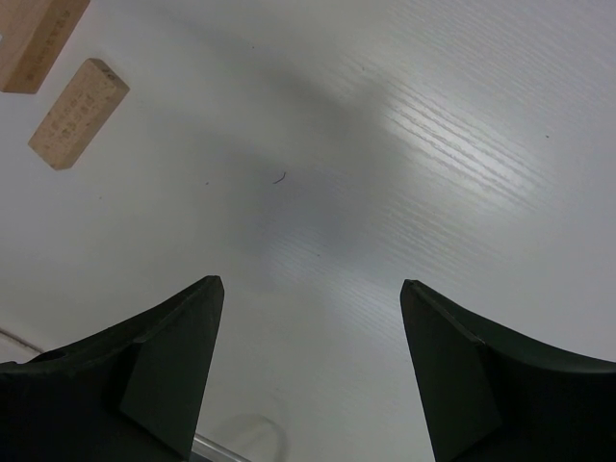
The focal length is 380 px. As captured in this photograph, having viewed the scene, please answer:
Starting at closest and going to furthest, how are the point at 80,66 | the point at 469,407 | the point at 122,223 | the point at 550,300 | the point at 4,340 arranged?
the point at 469,407
the point at 80,66
the point at 550,300
the point at 122,223
the point at 4,340

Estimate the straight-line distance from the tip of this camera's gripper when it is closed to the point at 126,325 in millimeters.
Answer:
70

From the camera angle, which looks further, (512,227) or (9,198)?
(9,198)

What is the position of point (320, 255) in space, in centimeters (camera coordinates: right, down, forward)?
(0.3, 1.4, 26.0)

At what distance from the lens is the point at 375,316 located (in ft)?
0.884

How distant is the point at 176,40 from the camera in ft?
0.748

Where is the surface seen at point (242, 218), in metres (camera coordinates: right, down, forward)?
(-0.050, -0.011, 0.259)

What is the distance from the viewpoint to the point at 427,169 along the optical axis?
0.233 metres

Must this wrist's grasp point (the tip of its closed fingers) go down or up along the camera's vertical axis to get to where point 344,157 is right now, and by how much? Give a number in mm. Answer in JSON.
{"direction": "up", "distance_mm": 71}

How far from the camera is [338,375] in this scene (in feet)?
0.950

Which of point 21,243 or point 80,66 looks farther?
point 21,243

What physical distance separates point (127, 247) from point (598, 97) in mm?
316

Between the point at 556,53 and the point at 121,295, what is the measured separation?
329 mm

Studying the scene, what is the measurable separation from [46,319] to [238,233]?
187 millimetres

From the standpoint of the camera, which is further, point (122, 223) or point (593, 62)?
point (122, 223)

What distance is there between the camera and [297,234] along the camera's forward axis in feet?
0.844

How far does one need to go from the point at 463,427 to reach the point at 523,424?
0.094 feet

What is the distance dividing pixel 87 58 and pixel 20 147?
0.084m

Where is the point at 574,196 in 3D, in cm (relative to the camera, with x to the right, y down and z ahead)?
(15.7, -2.4, 22.8)

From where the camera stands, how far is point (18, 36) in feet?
0.715

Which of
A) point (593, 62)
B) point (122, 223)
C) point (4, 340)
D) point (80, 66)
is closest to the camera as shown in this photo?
point (593, 62)

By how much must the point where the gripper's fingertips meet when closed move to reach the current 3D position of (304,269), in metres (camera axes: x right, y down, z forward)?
(-0.004, 0.002, 0.116)

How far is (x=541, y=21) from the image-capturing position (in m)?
0.202

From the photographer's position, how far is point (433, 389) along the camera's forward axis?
11.1 centimetres

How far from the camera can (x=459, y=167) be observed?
231mm

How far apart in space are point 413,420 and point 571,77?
0.256 metres

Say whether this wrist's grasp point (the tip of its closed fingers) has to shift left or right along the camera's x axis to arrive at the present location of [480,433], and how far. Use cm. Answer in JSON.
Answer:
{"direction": "right", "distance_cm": 3.8}
